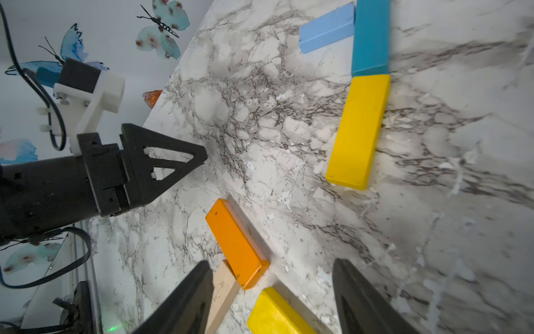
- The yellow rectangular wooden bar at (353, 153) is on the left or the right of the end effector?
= right
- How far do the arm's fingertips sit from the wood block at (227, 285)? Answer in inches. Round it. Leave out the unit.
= 4
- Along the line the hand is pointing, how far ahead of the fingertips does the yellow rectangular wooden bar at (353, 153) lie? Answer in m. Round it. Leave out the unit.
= 0.07
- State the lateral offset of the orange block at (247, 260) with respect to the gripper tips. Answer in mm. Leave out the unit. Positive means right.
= -20
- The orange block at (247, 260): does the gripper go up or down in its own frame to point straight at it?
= down
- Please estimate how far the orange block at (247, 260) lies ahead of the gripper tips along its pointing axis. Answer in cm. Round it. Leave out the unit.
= 5
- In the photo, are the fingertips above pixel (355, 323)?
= yes
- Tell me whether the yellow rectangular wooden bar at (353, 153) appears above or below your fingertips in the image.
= above
